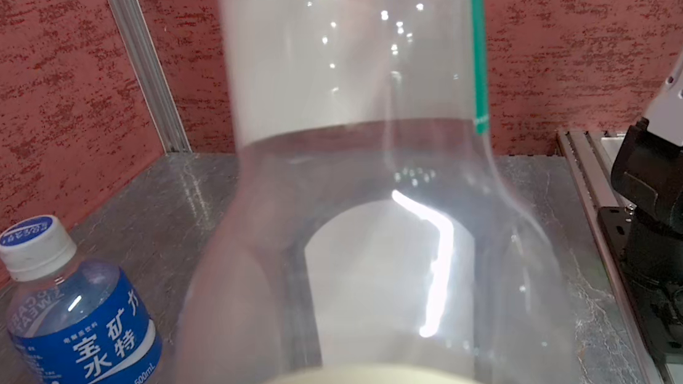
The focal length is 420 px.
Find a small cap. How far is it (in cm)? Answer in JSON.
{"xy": [33, 247], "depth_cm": 22.3}
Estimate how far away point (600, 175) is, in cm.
59.5
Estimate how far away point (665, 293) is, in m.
0.397
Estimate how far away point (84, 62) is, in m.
0.658
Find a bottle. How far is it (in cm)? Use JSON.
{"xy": [82, 332], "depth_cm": 23.7}
